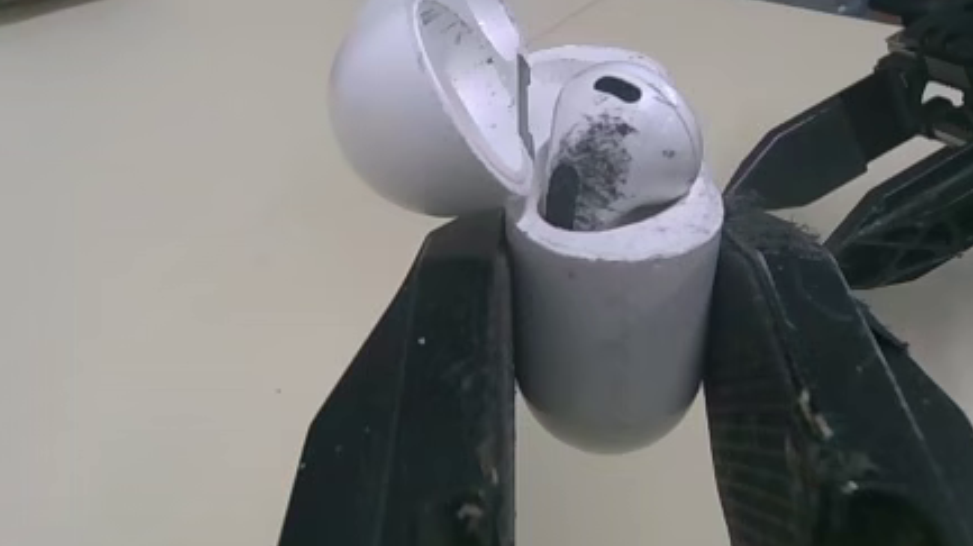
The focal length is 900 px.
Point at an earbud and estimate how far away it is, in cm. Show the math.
Position in the image: (625, 147)
Edges: (547, 147), (702, 147)
Apparent span = 702 - 547 = 155 px
True span ~ 1.4 cm
Depth = focal length * true span / apparent span = 900 * 1.4 / 155 = 8.1 cm
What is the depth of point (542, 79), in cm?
8.8
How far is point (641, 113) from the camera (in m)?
0.081
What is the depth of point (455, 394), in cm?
6.5
